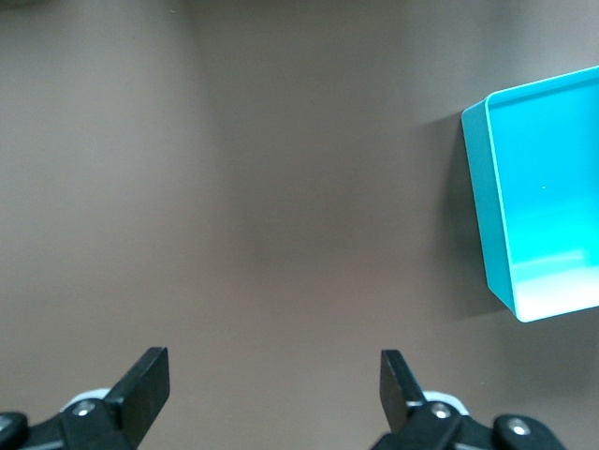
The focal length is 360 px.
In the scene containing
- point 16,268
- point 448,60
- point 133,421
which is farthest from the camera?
point 16,268

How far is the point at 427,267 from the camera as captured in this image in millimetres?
596

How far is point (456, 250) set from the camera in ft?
1.939

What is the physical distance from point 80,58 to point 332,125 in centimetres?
39.5

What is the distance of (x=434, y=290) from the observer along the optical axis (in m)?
0.603

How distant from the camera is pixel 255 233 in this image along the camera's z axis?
0.588 meters

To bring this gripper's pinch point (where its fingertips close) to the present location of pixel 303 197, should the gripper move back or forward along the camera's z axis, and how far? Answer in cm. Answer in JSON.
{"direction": "forward", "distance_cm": 41.4}

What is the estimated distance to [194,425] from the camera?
651 mm

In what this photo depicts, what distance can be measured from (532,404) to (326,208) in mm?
509

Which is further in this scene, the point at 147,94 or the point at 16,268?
the point at 16,268

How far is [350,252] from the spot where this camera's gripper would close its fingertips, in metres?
0.438

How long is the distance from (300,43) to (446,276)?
43.3 cm

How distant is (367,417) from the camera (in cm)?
64.5

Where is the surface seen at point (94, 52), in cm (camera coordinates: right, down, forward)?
(-31.2, -26.3, 54.2)

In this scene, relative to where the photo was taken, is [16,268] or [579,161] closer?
[579,161]

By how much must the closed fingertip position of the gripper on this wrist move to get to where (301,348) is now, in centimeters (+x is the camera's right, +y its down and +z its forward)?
(1.1, 15.0, 45.9)

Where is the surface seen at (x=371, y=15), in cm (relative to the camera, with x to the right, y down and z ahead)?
(10.2, -31.0, 52.9)

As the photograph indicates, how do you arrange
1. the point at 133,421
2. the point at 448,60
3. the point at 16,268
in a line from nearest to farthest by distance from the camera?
the point at 133,421
the point at 448,60
the point at 16,268

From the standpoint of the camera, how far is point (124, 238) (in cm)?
59.2

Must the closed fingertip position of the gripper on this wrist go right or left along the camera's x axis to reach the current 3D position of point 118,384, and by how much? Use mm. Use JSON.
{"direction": "left", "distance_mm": 50}

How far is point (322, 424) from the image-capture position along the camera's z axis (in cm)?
64.8

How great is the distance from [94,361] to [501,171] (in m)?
0.755

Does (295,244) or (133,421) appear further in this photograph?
(295,244)

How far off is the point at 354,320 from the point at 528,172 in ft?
1.203

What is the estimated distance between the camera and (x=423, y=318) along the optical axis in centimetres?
61.1

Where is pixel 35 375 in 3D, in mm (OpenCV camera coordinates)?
(-474, 264, 637)

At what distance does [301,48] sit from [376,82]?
0.406 ft
